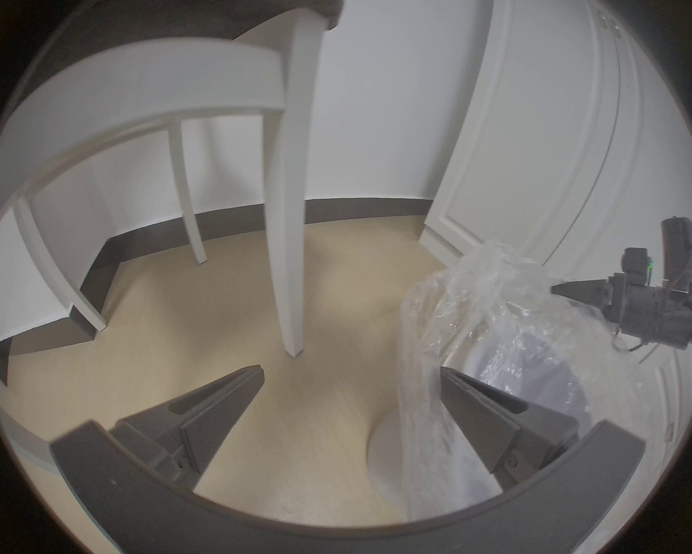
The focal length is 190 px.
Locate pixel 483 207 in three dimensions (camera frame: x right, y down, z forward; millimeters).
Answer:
(403, -206, 448)

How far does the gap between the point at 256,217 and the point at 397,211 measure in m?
0.620

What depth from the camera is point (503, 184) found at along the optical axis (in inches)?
14.68

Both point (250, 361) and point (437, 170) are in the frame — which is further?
point (437, 170)

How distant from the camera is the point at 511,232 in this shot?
0.391 meters

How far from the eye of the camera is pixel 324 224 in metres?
0.676

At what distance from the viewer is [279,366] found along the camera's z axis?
0.303 metres

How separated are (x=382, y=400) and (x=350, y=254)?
0.412 meters

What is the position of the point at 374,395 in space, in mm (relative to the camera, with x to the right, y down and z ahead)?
(51, 209, 296)

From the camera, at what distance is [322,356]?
33.4cm

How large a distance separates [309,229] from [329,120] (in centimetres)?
35.8

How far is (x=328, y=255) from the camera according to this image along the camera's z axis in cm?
55.2

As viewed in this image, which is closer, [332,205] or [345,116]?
[345,116]

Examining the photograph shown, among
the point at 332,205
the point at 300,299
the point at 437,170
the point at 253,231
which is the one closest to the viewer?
the point at 300,299

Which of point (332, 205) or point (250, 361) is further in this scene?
point (332, 205)

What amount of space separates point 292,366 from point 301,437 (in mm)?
121

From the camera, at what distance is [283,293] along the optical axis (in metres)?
0.206

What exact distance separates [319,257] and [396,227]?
16.10 inches

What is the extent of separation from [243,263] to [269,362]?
0.286 meters

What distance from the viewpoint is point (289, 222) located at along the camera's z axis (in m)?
0.149

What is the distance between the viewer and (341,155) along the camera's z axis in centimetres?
53.8

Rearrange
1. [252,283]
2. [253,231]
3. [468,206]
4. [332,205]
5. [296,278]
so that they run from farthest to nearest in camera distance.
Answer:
[332,205]
[253,231]
[468,206]
[252,283]
[296,278]

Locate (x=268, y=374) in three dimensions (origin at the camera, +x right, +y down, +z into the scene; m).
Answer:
(-0.135, 0.169, 0.288)
